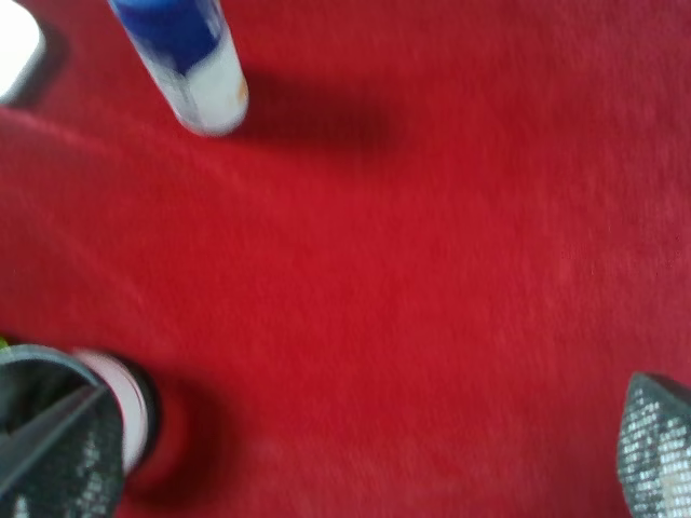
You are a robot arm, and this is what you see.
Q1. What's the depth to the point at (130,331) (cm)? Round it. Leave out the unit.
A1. 42

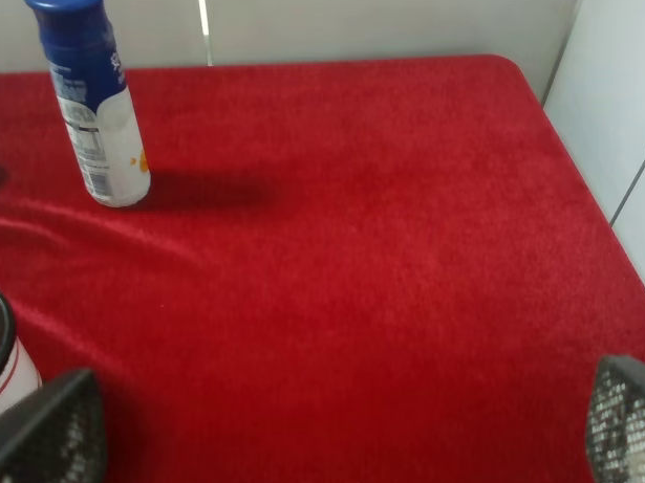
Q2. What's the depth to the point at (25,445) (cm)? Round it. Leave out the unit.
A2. 8

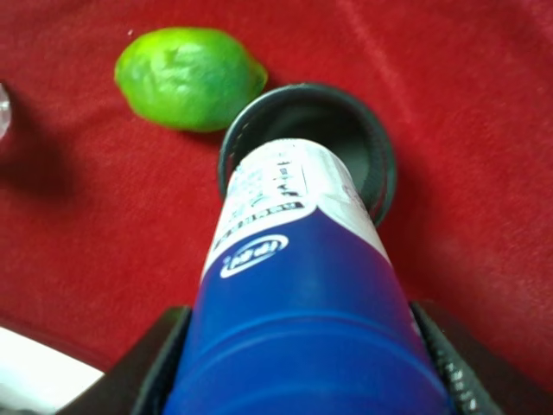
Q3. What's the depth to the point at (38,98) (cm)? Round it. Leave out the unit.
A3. 36

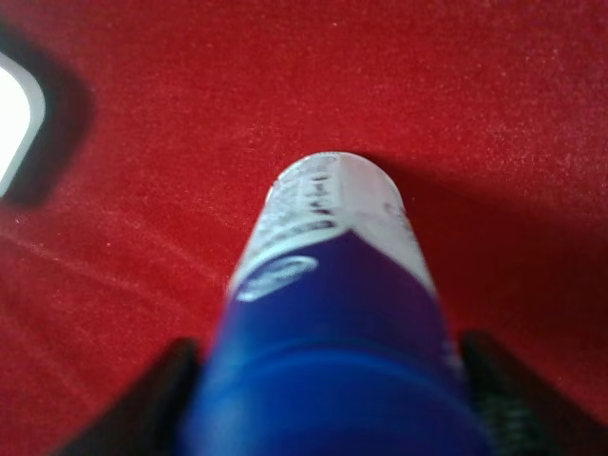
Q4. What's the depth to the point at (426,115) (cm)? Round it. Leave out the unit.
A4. 21

